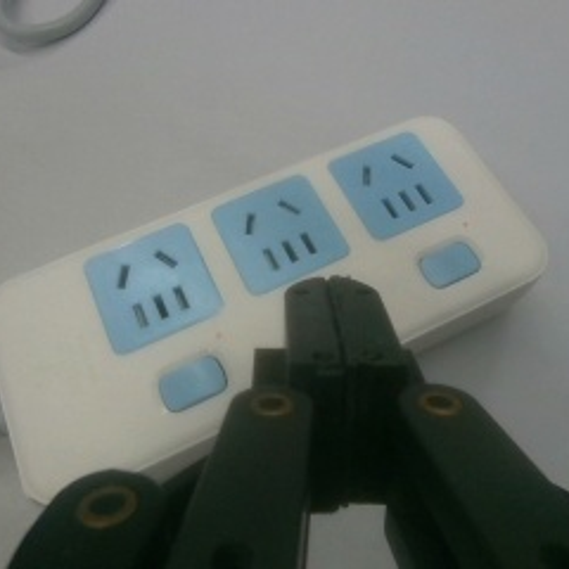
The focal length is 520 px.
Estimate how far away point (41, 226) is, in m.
0.198
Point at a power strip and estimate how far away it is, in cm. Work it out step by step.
Pixel: (126, 330)
Edges: (8, 412), (511, 202)
Apparent span = sqrt((511 - 8)**2 + (412 - 202)**2) = 545 px
True span ~ 16.2 cm
Distance from the camera = focal length * true span / apparent span = 520 * 16.2 / 545 = 15.5 cm
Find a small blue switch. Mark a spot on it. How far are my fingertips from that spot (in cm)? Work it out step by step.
Where the fingertips would meet: pixel (322, 314), depth ~ 11.2 cm
Small blue switch: pixel (193, 382), depth ~ 14.2 cm
Ahead = object depth - fingertip depth = 14.2 - 11.2 = 3.0 cm
Right of the fingertips ~ -3.3 cm
Down from the fingertips ~ 2.1 cm
Distance = sqrt(ahead**2 + right**2 + down**2) = sqrt(3.0**2 + (-3.3)**2 + 2.1**2) = 4.9 cm
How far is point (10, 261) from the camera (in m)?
0.192
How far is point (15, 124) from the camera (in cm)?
21.9
